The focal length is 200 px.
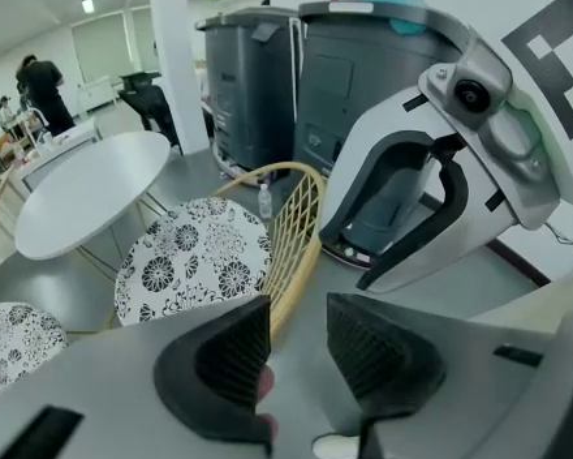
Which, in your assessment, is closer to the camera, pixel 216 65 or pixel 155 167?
pixel 155 167

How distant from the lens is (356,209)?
5.05 inches

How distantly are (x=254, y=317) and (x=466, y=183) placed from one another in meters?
0.134

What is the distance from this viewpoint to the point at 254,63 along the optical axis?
72.9 centimetres

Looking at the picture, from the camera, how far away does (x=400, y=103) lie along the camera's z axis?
97mm

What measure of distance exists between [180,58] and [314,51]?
123.9cm

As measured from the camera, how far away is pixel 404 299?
75.4 centimetres

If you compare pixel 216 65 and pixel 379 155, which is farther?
pixel 216 65

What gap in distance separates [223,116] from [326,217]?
1203mm

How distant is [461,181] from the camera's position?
0.088m

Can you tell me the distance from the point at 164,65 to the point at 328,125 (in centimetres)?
136.9

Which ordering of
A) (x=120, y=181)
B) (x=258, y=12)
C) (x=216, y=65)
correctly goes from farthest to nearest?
(x=216, y=65) > (x=258, y=12) > (x=120, y=181)

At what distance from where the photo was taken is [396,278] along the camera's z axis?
0.114 meters

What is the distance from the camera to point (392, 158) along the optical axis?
11.5cm

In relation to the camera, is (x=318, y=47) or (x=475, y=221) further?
(x=318, y=47)

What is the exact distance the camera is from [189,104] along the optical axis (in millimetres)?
1278

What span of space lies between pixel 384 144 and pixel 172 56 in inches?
66.52

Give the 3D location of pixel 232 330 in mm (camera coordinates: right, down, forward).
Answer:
(-20, 37, 69)

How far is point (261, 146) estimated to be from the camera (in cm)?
105.9

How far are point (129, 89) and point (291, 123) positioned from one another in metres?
1.736

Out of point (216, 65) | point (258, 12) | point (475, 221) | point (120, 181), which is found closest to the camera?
point (475, 221)

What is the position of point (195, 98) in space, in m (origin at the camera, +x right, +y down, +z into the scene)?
(-0.737, -1.001, 1.270)

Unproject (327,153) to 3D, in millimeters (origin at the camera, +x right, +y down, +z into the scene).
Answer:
(150, -277, 672)
